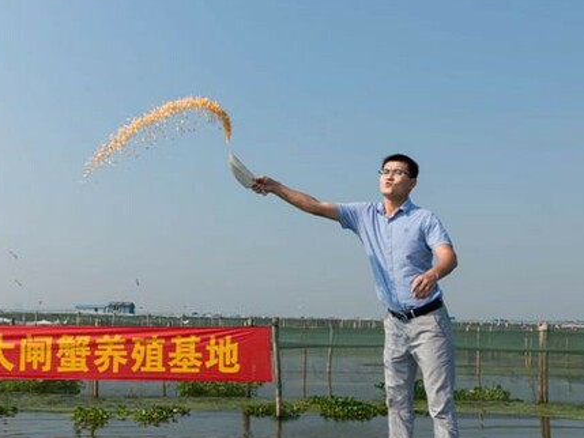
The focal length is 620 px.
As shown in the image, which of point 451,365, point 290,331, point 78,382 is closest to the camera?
point 451,365

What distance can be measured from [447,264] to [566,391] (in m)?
18.2

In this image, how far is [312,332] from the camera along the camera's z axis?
86.9ft

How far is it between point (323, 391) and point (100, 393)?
229 inches

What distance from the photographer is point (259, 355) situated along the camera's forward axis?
1117cm

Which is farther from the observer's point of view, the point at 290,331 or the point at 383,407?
the point at 290,331

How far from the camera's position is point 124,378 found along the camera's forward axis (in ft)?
36.1

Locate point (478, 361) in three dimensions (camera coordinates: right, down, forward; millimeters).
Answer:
(5324, 4080, 17944)

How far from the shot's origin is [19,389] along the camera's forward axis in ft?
45.8

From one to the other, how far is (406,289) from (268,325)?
740 centimetres

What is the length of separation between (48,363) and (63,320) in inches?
578

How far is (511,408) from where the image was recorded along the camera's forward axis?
13.2 metres

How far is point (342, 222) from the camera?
185 inches

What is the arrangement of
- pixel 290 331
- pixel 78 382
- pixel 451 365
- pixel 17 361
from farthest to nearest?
1. pixel 290 331
2. pixel 78 382
3. pixel 17 361
4. pixel 451 365

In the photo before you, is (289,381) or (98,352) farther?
(289,381)

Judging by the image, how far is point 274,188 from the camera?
4580 mm

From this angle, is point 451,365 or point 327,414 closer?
point 451,365

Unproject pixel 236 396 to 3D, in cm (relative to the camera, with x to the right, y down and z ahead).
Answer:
(-125, 398, 1388)

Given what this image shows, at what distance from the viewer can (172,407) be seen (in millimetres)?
11732

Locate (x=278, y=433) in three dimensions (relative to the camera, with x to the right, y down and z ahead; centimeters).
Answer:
(-22, 344, 996)

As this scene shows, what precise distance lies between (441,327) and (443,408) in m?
0.51

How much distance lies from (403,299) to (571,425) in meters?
9.09

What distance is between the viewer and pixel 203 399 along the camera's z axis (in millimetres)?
13305
